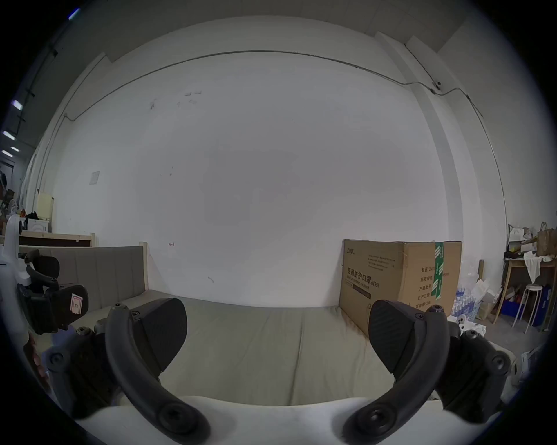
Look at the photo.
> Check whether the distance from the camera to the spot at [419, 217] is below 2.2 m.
yes
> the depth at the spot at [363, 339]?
0.596 m
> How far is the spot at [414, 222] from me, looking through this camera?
1.091 m
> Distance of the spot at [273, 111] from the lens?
1.151 m
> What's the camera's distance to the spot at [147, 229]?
1.060 m
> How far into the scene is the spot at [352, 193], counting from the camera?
1.105 m
